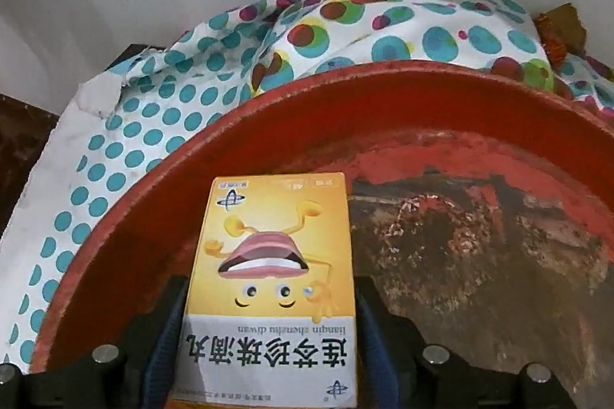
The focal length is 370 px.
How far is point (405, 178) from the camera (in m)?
0.17
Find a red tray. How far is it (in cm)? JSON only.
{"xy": [507, 221], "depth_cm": 15.0}
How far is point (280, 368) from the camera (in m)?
0.09
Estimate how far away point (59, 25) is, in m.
0.57
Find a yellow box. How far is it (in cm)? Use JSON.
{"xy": [267, 339], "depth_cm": 9.6}
